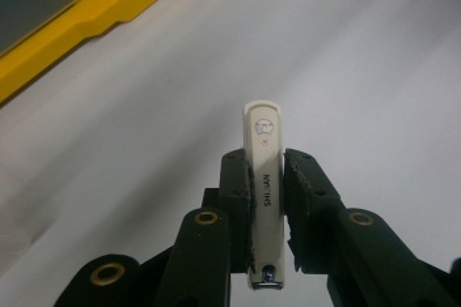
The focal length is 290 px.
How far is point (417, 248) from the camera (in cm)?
19.1
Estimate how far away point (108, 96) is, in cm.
19.3
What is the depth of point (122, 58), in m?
0.202
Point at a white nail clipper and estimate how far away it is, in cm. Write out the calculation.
Position in the image: (261, 113)
Opposite edges: (261, 101), (267, 287)
Span in the image = √((267 - 261)² + (287 - 101)²) = 186 px
True span ≈ 5.7 cm
Distance from the camera = focal length · true span / span in the image = 290 · 5.7 / 186 = 8.9 cm
